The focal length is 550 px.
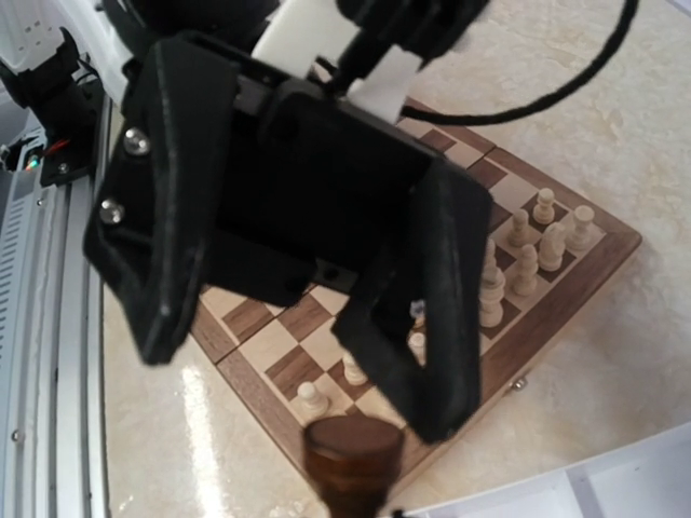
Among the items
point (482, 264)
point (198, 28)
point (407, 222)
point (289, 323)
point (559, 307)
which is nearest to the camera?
point (482, 264)

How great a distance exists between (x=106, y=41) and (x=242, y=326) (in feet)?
0.70

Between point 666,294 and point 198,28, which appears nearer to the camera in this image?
point 198,28

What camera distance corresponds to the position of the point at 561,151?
469 millimetres

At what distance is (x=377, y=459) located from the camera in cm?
7.9

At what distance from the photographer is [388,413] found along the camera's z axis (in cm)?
33.1

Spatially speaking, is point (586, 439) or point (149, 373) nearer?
point (586, 439)

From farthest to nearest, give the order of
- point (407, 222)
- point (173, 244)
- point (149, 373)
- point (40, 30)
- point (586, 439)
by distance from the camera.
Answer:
point (40, 30)
point (149, 373)
point (586, 439)
point (407, 222)
point (173, 244)

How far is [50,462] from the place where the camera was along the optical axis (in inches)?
14.78

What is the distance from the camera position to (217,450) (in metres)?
0.36

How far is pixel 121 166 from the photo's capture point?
13.6 centimetres

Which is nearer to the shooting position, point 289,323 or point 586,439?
point 586,439

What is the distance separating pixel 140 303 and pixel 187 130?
37 mm

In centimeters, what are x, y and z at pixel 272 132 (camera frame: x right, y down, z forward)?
(-1.9, -3.5, 14.9)

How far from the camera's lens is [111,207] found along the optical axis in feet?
0.46

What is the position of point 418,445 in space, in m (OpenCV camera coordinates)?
(0.046, 0.111, 0.316)

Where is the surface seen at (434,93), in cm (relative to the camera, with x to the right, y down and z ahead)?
(9.7, -17.1, 54.9)

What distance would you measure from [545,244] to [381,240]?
216 millimetres

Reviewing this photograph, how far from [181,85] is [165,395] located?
12.77 inches

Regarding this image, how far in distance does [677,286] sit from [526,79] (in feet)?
0.90

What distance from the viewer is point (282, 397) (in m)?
0.35

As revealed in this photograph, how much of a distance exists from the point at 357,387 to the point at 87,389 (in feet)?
0.73

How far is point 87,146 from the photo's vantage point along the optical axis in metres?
0.60
